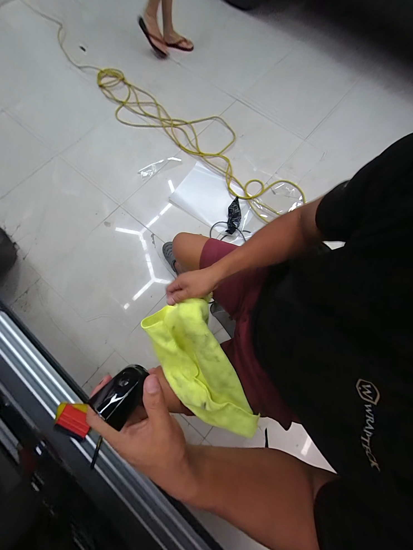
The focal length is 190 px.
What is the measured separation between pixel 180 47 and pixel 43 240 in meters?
1.797

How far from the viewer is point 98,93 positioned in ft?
4.751

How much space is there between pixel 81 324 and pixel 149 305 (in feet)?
1.122

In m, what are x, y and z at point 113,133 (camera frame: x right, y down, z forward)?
(-0.658, -1.008, 1.348)

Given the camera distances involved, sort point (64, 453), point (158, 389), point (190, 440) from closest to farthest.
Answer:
1. point (158, 389)
2. point (64, 453)
3. point (190, 440)

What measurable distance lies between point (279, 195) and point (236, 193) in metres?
0.263

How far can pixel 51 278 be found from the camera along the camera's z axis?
103.8cm

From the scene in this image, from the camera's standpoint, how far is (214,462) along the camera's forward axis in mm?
242

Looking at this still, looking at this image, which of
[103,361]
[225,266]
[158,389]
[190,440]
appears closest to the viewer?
[158,389]

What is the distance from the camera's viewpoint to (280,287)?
1.276ft

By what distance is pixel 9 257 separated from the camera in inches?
34.26

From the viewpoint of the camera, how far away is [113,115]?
135.6 cm

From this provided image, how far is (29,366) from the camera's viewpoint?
0.617 meters

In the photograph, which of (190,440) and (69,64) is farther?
(69,64)

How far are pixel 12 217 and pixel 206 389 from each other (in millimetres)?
1447

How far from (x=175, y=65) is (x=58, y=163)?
1.177 metres

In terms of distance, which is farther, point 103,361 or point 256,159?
point 256,159

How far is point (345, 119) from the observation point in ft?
3.856

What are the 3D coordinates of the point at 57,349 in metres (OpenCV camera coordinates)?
(-0.718, 0.358, 0.917)

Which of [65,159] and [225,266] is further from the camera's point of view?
[65,159]

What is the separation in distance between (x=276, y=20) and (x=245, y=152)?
0.850 metres

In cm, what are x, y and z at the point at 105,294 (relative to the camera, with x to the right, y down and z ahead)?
(-54.0, 10.6, 101.2)

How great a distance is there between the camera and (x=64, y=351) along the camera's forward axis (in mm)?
913
